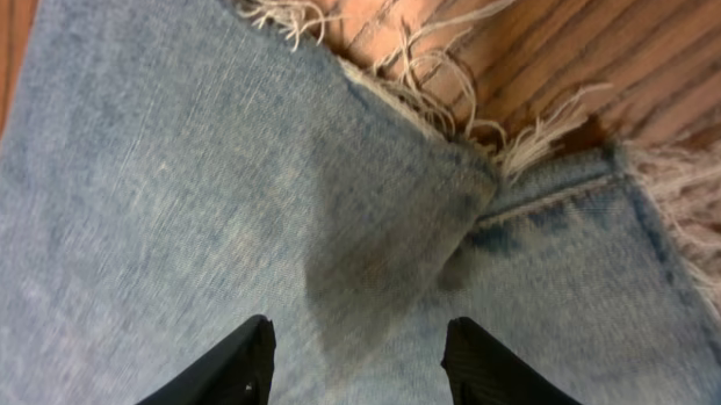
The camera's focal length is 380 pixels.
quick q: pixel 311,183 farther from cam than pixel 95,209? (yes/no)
no
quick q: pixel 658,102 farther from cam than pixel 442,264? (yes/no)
no
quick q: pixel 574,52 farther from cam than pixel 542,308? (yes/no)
no
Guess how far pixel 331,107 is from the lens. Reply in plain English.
From the viewpoint of this photo, pixel 331,107 is 95 mm away.
